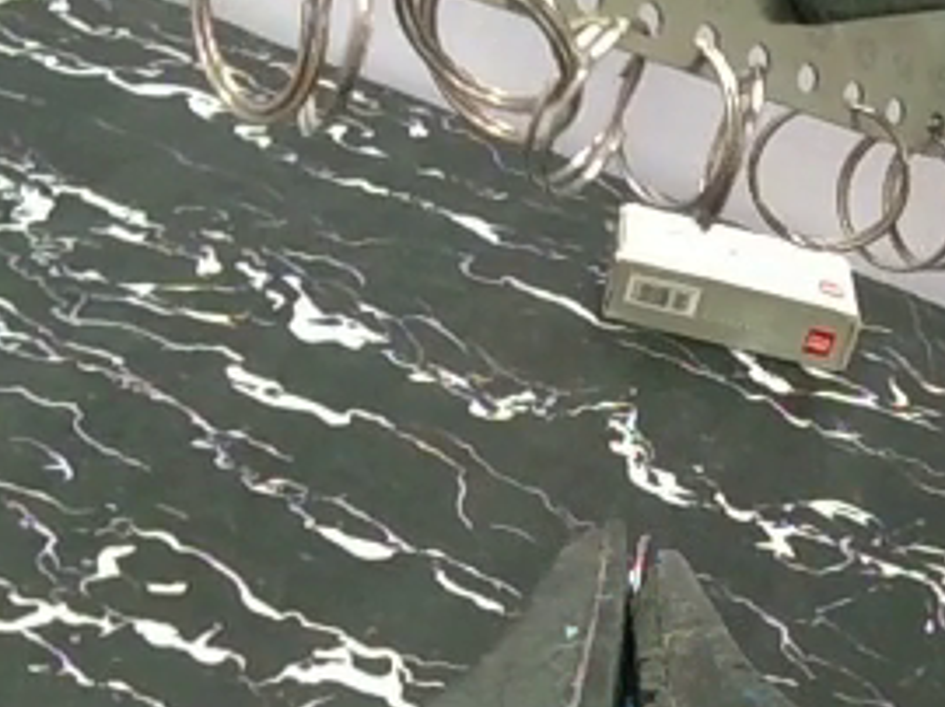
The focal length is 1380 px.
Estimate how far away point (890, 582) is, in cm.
52.0
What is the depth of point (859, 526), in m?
0.55
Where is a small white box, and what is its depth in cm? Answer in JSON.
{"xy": [719, 281], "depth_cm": 61.6}
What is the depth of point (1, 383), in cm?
48.0
